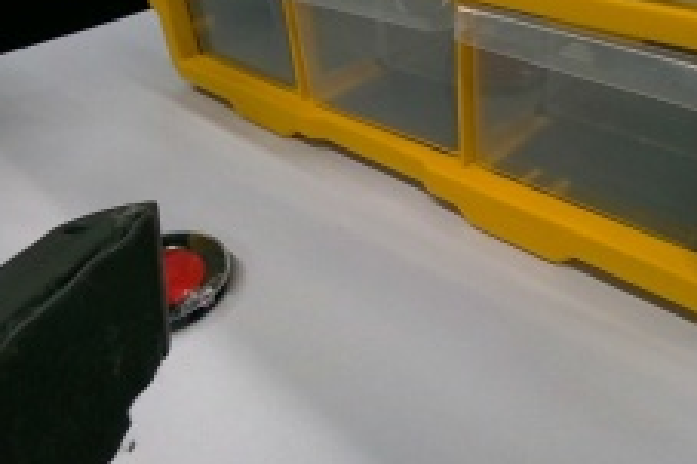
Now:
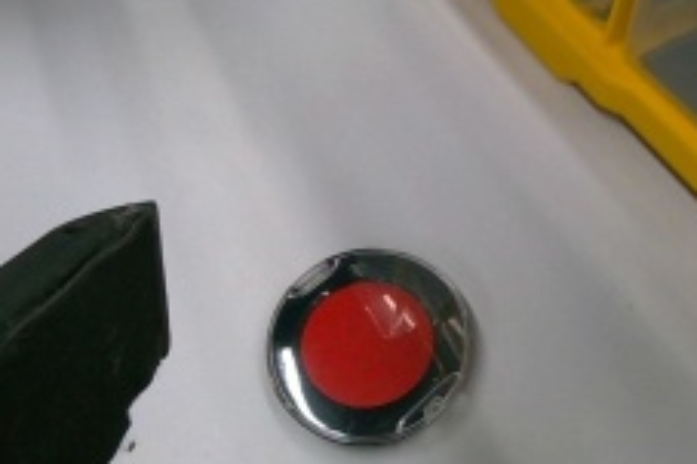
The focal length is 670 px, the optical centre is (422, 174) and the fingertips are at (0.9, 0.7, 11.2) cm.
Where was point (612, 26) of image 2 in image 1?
[301, 88]
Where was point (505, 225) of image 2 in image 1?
[258, 212]
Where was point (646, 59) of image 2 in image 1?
[331, 102]
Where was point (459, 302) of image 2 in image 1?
[224, 251]
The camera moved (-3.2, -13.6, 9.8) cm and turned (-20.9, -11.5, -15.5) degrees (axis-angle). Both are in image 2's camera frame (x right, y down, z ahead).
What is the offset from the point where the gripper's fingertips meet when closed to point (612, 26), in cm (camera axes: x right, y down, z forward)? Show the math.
Match in image 1: (301, 88)
Lens distortion: small
With the camera's turn undone = (301, 88) rotated by (20.9, 11.5, 15.5) degrees = (496, -195)
Parallax in y = -195 - 26 = -221 px
Pixels from centre = -195 - 174 = -369 px
Depth = (focal length × move down - pixels from centre × move ahead) / parallax = (670 × (-13.6) - (-369) × 9.8) / (-221) = (-9112 - (-3616.2)) / (-221) = -5495.8 / (-221) = 24.9 cm
Right of the camera = (x - centre x) × depth / focal length = (612 - 422) × 24.9 / 670 = 7.1 cm
Down from the camera = (y - centre y) × depth / focal length = (26 - 174) × 24.9 / 670 = -5.5 cm
From the fingertips = (right, down, depth) - fingertips = (7.1, -5.5, 24.9) - (0.9, 0.7, 11.2) = (6.2, -6.2, 13.7) cm
Between the fingers? no
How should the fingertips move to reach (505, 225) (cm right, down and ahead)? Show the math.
Match in image 1: (258, 212)
Lens distortion: small
With the camera's turn undone = (258, 212) rotated by (20.9, 11.5, 15.5) degrees = (420, -64)
Parallax in y = -64 - 225 = -289 px
Pixels from centre = -64 - 174 = -238 px
Depth = (focal length × move down - pixels from centre × move ahead) / parallax = (670 × (-13.6) - (-238) × 9.8) / (-289) = (-9112 - (-2332.4)) / (-289) = -6779.6 / (-289) = 23.5 cm
Right of the camera = (x - centre x) × depth / focal length = (505 - 422) × 23.5 / 670 = 2.9 cm
Down from the camera = (y - centre y) × depth / focal length = (225 - 174) × 23.5 / 670 = 1.8 cm
From the fingertips = (right, down, depth) - fingertips = (2.9, 1.8, 23.5) - (0.9, 0.7, 11.2) = (2.0, 1.1, 12.3) cm
Between the fingers? no
